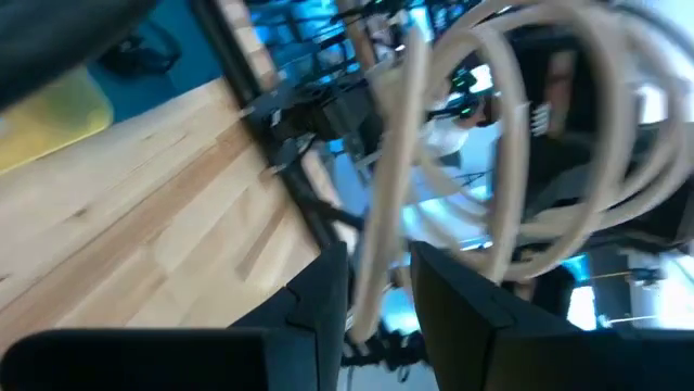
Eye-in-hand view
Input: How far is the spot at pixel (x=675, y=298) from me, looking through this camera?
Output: about 359.1cm
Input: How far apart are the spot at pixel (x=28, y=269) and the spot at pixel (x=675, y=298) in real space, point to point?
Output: about 499.9cm
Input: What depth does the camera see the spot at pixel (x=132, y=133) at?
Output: about 38.3cm
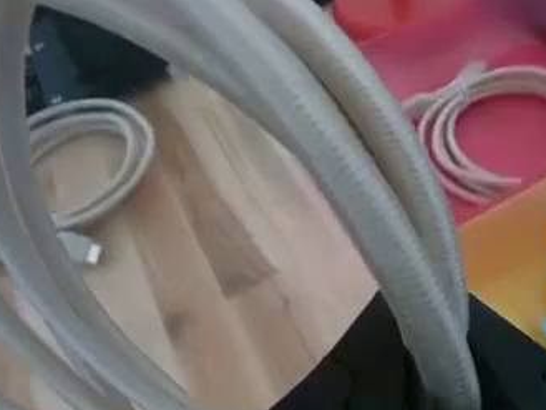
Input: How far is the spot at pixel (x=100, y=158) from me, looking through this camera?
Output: about 52.0cm
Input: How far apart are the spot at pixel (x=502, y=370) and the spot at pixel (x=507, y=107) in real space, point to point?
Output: about 41.7cm
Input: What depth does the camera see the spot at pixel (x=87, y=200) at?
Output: about 48.7cm
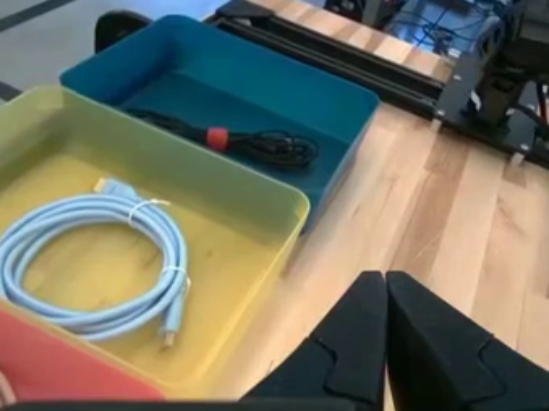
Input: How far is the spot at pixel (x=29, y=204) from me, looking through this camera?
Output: about 45.4cm
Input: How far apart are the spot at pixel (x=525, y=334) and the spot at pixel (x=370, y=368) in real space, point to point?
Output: about 42.8cm
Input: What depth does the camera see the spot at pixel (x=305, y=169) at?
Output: about 54.2cm
